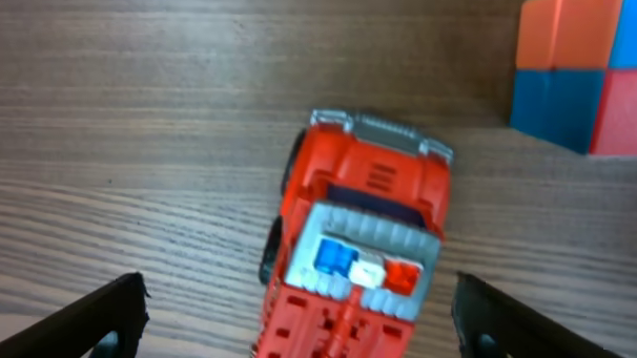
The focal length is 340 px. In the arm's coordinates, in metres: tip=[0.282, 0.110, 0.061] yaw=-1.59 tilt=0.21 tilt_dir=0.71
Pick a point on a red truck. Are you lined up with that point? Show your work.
Red truck: at (358, 232)
Where the gripper would land: (300, 280)
Offset right in the image ≈ 0.017 m
Offset up in the image ≈ 0.014 m
Image right, in the arm's axes = (cos(yaw), sin(yaw)) = (cos(-1.59), sin(-1.59)) = (-0.019, -1.000)
Image up, in the arm's axes = (-sin(yaw), cos(yaw)) = (1.000, -0.019)
Move = offset right × image right + offset up × image up = 0.017 × (-0.019, -1.000) + 0.014 × (1.000, -0.019) = (0.014, -0.017) m
Goal = tip + move = (0.282, 0.110) + (0.014, -0.017) = (0.296, 0.093) m
Distance to move = √(0.014² + (-0.017)²) = 0.022 m
Lined up (within 0.02 m)? 0.022 ≥ 0.02, so no
